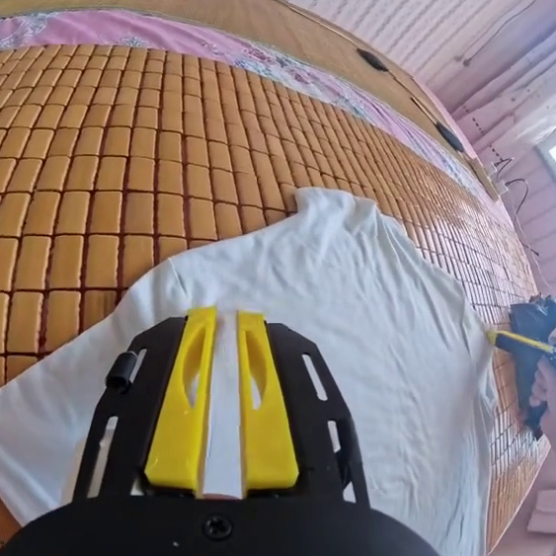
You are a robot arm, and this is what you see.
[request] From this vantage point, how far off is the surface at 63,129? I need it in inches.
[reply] 7.1 in
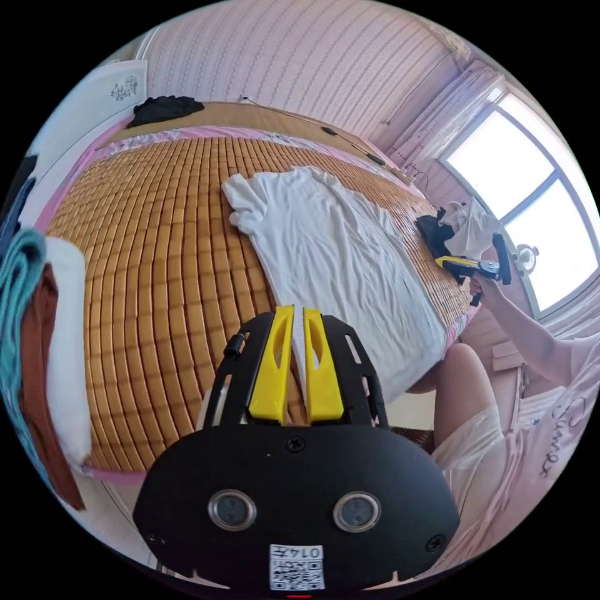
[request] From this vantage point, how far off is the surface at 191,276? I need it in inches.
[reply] 8.8 in
